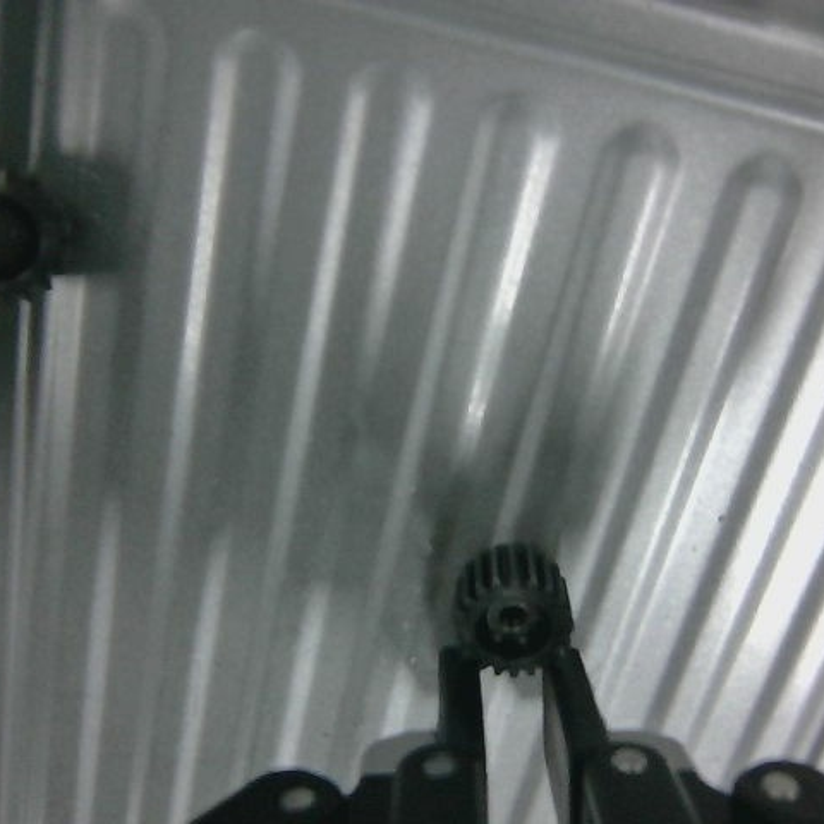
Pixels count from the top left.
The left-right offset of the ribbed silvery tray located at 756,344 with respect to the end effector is 4.0 cm right.
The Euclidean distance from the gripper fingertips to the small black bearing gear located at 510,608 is 2.5 cm.
